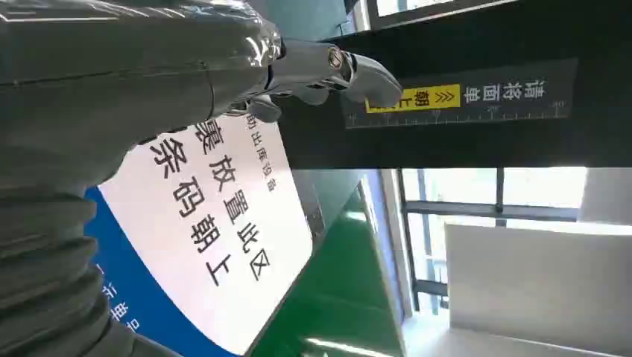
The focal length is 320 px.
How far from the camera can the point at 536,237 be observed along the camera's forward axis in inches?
63.61

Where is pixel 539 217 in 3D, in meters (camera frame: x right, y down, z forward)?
(1.226, 0.210, 1.774)

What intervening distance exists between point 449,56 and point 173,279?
300mm

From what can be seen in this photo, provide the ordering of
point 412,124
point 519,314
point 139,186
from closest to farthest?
1. point 139,186
2. point 412,124
3. point 519,314

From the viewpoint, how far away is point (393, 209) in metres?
1.943

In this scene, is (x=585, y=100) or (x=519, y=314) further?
(x=519, y=314)

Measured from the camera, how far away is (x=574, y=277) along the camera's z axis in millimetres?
1574

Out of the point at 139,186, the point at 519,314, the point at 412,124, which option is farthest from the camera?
the point at 519,314

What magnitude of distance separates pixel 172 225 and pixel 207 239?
0.041m

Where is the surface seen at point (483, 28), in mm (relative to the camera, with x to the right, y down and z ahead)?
(130, -122, 254)

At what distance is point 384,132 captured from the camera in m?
0.336

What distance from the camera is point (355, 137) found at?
35.4cm

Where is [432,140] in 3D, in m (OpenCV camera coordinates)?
(0.111, -0.039, 0.317)

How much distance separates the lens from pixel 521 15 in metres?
0.240

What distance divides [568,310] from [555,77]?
189.4cm

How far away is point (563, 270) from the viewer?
5.211ft

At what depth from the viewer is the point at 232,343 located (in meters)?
0.320

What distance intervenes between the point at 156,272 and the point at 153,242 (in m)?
0.023

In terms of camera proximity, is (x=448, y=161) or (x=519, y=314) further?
(x=519, y=314)

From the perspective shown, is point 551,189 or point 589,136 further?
point 551,189

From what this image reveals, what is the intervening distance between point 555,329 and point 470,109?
1.941 m

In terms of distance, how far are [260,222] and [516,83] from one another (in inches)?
11.19

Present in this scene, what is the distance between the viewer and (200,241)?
0.289 m
